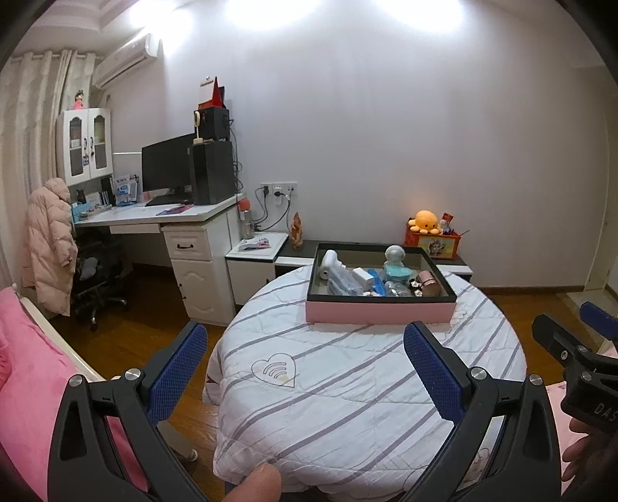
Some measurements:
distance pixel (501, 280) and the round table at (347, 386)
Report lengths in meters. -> 2.03
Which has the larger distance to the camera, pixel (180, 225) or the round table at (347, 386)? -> pixel (180, 225)
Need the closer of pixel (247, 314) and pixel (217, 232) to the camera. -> pixel (247, 314)
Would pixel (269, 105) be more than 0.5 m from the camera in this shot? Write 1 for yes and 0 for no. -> 1
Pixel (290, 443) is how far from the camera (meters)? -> 0.21
